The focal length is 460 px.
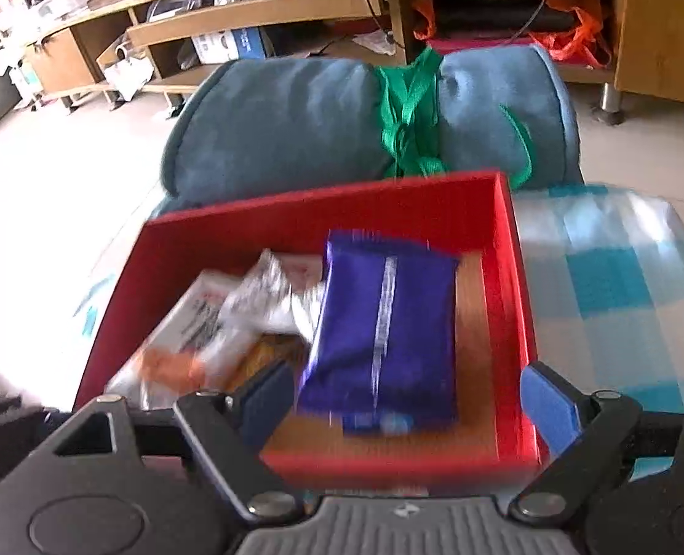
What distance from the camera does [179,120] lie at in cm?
36.3

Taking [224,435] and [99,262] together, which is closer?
[224,435]

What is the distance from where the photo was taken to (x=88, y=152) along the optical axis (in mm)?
1259

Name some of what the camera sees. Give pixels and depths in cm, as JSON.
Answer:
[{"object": "red box", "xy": [515, 277], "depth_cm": 22.4}, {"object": "purple snack pack", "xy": [386, 332], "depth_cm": 22.6}, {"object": "white-and-orange pack", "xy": [186, 332], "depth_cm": 28.4}, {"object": "rolled blue blanket", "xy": [304, 124], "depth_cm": 36.1}]

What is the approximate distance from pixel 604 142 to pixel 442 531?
89.0cm

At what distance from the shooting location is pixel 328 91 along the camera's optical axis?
384 millimetres

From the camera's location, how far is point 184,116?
0.364 meters

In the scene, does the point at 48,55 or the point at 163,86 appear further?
the point at 48,55

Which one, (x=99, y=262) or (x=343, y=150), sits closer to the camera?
(x=343, y=150)

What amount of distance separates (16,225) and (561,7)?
152.3 cm

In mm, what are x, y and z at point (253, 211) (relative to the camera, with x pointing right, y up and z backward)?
(-64, 47, -325)

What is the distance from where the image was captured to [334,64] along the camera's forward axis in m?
0.431

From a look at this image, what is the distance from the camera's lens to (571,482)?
0.190 ft

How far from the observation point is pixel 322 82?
39.7cm

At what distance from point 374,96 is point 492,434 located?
292 mm

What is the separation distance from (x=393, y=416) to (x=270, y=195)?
205 mm

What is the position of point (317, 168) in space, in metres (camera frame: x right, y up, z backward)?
(-0.020, 0.084, -0.352)

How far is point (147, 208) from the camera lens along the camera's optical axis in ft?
3.127
